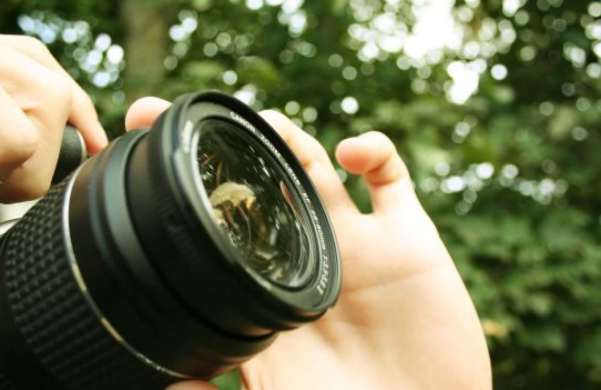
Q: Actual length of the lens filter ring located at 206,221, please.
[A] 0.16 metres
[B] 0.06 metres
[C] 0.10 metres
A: [B]
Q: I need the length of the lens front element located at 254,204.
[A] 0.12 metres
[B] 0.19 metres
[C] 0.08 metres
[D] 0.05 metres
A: [D]
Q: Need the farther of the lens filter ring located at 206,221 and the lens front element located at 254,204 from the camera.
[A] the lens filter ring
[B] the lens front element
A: [B]
